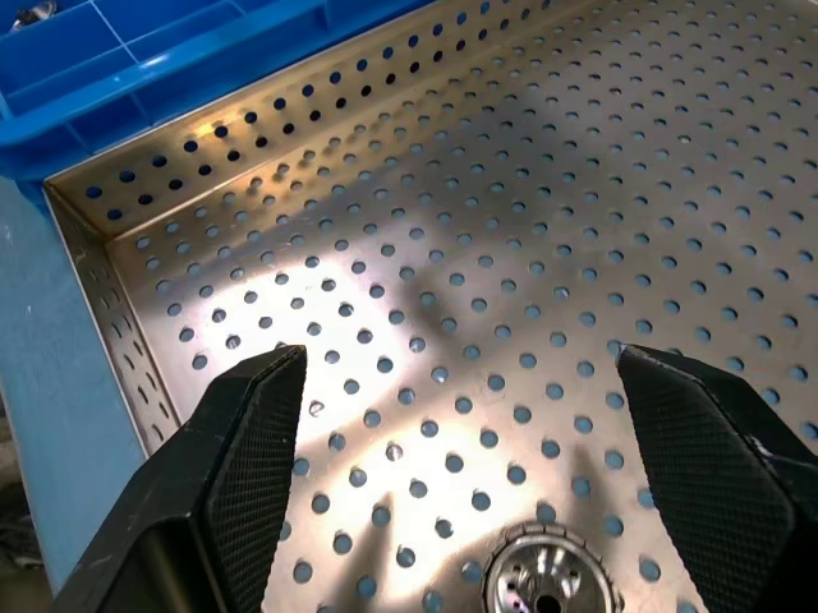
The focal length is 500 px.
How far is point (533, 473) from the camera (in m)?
0.166
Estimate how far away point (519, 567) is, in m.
0.140
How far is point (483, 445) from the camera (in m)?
0.173
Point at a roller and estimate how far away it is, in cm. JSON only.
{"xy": [548, 591], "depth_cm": 13.6}
